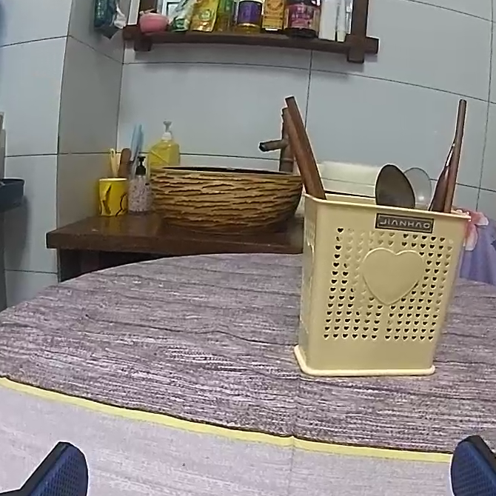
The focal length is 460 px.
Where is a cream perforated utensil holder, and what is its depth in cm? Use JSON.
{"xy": [377, 269], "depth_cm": 36.9}
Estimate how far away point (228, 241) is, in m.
0.952
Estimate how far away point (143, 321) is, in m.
0.485
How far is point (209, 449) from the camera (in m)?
0.287
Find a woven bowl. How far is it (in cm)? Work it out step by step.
Position in the image: (208, 198)
Opposite edges: (223, 231), (226, 169)
Apparent span = √((226 − 223)² + (231 − 169)²) = 62 px
Physical span ≈ 13.9 cm
Depth = focal length × physical span / apparent span = 460 × 13.9 / 62 = 103.1 cm
